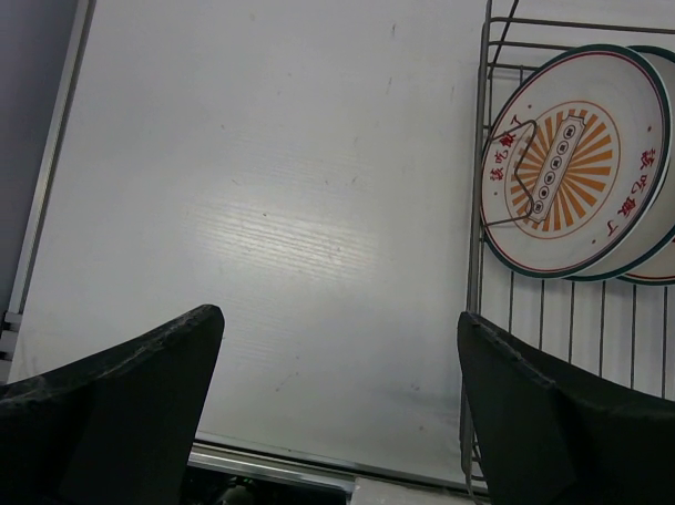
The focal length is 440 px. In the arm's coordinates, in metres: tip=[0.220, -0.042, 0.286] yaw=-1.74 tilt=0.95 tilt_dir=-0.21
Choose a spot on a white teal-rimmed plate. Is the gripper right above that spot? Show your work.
White teal-rimmed plate: at (671, 209)
Going straight down, the gripper lands at: (333, 305)
Gap right in the picture ≈ 0.217 m
Gap up in the picture ≈ 0.066 m
Picture right, in the arm's axes = (cos(yaw), sin(yaw)) = (cos(-1.74), sin(-1.74)) = (-0.168, -0.986)
Picture up, in the arm's axes = (-sin(yaw), cos(yaw)) = (0.986, -0.168)
Move = gap right × picture right + gap up × picture up = 0.217 × (-0.168, -0.986) + 0.066 × (0.986, -0.168) = (0.029, -0.225) m
Goal = tip + move = (0.220, -0.042) + (0.029, -0.225) = (0.249, -0.267) m
Length of the move = √(0.029² + (-0.225)²) = 0.227 m
Lined up (within 0.02 m)? 0.227 ≥ 0.02, so no
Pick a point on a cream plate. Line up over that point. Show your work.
Cream plate: at (594, 161)
Going straight down, the gripper lands at: (333, 305)
Gap right in the picture ≈ 0.191 m
Gap up in the picture ≈ 0.111 m
Picture right, in the arm's axes = (cos(yaw), sin(yaw)) = (cos(-1.74), sin(-1.74)) = (-0.168, -0.986)
Picture up, in the arm's axes = (-sin(yaw), cos(yaw)) = (0.986, -0.168)
Move = gap right × picture right + gap up × picture up = 0.191 × (-0.168, -0.986) + 0.111 × (0.986, -0.168) = (0.077, -0.207) m
Goal = tip + move = (0.220, -0.042) + (0.077, -0.207) = (0.297, -0.249) m
Length of the move = √(0.077² + (-0.207)²) = 0.221 m
Lined up before moving (within 0.02 m)? 0.221 ≥ 0.02, so no
